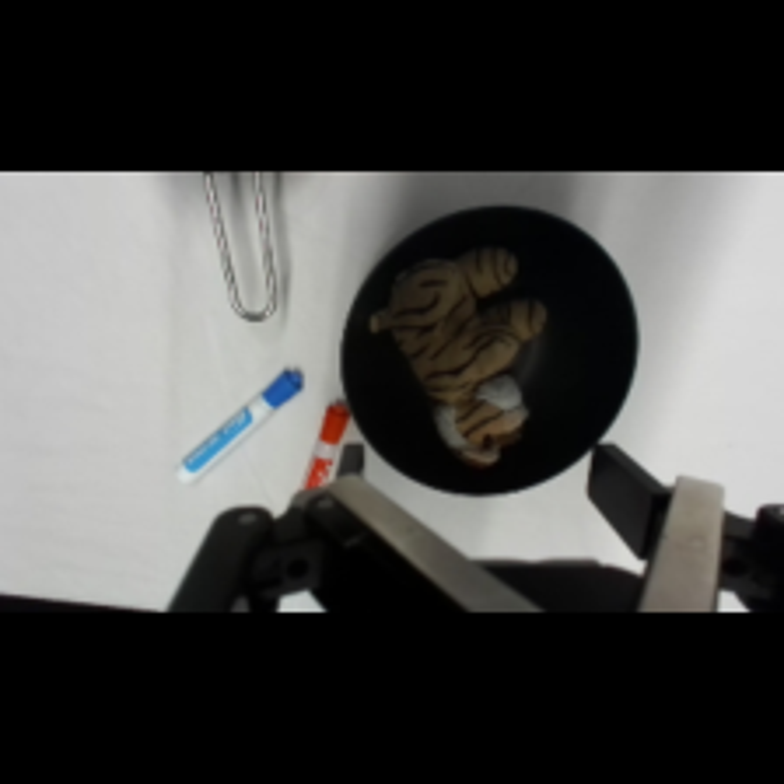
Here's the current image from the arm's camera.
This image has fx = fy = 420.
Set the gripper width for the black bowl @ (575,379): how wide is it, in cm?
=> 17.7 cm
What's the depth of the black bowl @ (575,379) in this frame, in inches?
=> 11.5 in
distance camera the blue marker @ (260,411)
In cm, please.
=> 31.3 cm
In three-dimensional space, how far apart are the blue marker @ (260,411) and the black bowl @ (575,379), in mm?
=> 226 mm
